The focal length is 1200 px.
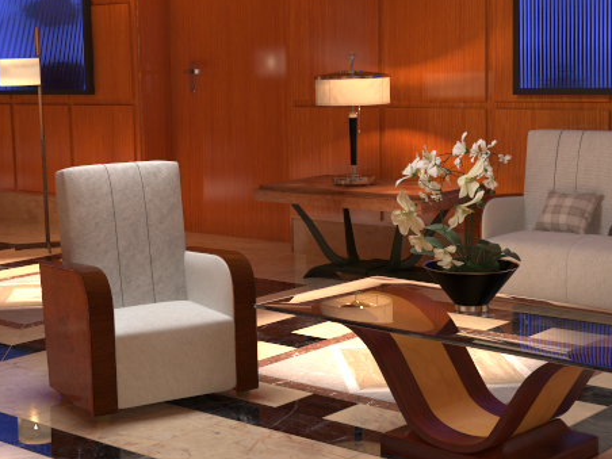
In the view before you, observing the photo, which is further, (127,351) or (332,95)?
(332,95)

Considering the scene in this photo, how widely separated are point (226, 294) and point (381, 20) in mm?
3445

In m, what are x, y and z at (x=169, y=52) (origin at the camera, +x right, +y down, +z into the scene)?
(-1.10, -1.43, 9.60)

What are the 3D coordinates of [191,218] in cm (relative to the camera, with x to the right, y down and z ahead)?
(-93, -9, 968)

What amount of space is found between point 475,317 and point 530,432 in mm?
426

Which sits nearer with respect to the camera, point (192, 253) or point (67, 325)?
point (67, 325)

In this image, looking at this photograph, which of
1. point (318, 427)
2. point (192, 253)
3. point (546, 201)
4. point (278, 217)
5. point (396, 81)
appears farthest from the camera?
point (278, 217)

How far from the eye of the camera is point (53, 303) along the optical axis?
16.0 ft

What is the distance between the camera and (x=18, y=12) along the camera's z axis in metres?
10.1

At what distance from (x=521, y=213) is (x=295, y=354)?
1917mm

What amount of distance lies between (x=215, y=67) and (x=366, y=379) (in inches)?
181

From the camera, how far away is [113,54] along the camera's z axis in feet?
31.1

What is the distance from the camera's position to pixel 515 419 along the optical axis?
396 cm

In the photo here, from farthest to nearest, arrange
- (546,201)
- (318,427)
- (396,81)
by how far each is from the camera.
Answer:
(396,81)
(546,201)
(318,427)

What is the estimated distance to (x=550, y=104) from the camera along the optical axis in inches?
281

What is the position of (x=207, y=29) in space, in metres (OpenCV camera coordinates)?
(-0.77, -1.56, 9.30)

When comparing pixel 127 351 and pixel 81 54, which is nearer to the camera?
pixel 127 351

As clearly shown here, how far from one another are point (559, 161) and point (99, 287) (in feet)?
10.5

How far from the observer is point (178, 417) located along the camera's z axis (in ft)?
15.5

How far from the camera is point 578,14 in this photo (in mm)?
6871

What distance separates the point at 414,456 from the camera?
165 inches

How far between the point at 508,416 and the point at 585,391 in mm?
1203

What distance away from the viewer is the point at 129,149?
31.2ft
